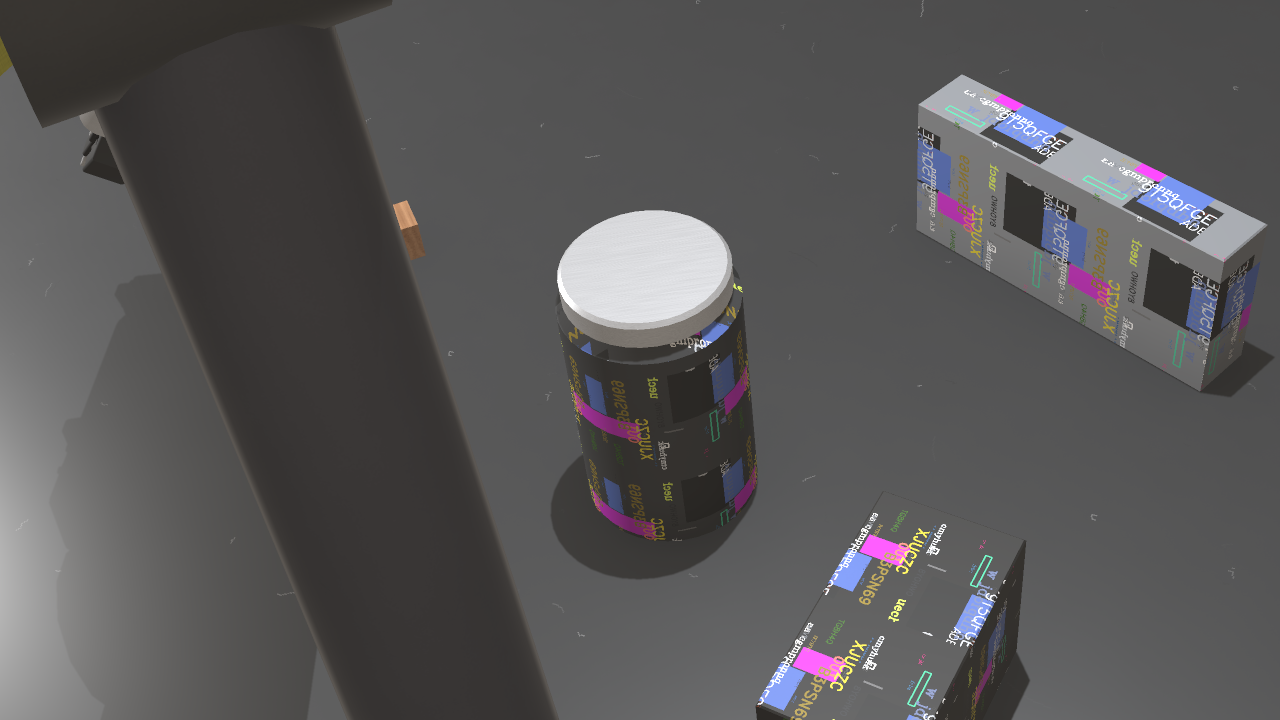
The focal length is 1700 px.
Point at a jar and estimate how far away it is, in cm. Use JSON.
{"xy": [659, 373], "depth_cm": 74.5}
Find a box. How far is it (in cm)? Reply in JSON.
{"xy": [1088, 230], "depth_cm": 86.4}
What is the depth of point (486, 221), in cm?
102.2
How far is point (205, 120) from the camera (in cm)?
39.4
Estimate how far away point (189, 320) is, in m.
0.435
